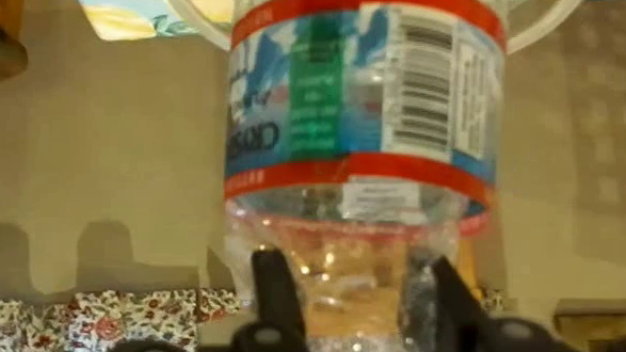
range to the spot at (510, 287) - 1.60 m
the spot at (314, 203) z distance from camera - 0.15 m
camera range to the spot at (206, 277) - 1.60 m
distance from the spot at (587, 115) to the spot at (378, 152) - 1.69 m
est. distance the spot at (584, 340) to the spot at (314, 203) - 1.53 m
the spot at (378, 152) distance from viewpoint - 0.15 m
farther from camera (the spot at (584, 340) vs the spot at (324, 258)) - the spot at (584, 340)
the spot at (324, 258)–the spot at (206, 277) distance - 1.47 m
